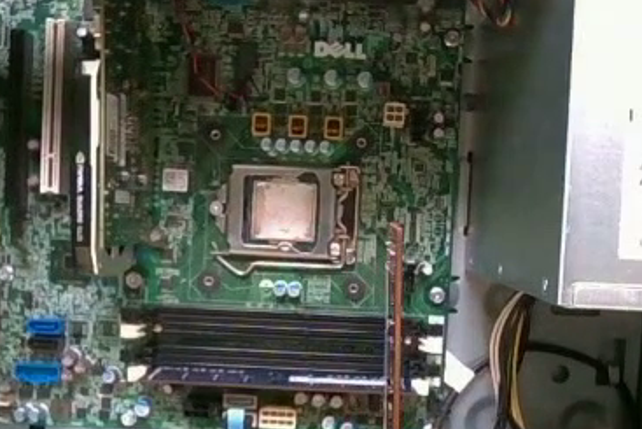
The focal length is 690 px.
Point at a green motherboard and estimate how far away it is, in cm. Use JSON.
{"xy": [261, 130], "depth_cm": 35.0}
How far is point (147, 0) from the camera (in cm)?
35.1
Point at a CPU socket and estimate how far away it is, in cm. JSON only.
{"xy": [286, 218], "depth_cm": 35.3}
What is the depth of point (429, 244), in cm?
35.8
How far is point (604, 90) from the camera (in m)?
0.213
